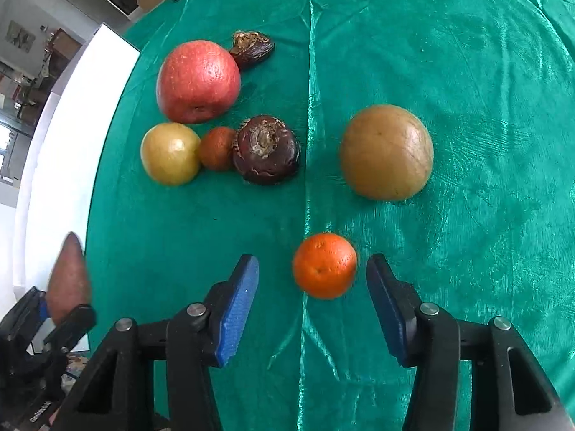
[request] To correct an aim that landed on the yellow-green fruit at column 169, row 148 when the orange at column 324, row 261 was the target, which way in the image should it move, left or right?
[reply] right
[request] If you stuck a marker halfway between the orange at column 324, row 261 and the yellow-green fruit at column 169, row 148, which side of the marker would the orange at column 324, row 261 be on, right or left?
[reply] right
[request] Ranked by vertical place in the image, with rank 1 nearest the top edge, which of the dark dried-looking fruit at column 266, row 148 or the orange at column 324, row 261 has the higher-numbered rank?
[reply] the orange
